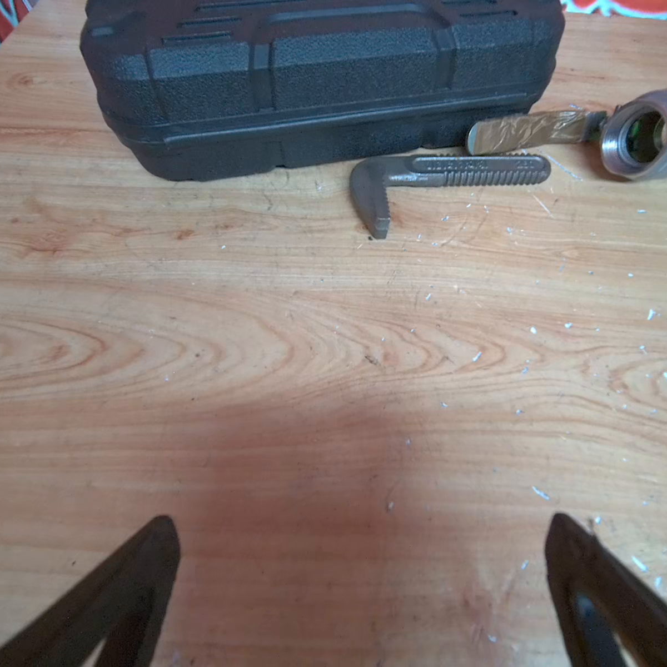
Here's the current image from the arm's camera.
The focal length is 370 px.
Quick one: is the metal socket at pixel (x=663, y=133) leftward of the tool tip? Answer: nope
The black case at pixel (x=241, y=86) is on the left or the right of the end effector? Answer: left
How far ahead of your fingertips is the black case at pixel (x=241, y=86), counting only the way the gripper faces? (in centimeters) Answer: 14.0 centimeters
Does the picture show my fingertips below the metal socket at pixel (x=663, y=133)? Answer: yep
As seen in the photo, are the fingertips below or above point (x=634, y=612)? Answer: above
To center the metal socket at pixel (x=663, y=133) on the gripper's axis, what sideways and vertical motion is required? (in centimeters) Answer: 17.2 centimeters to the right, 8.3 centimeters up
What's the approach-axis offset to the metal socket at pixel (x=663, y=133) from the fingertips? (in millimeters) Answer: 168 millimeters
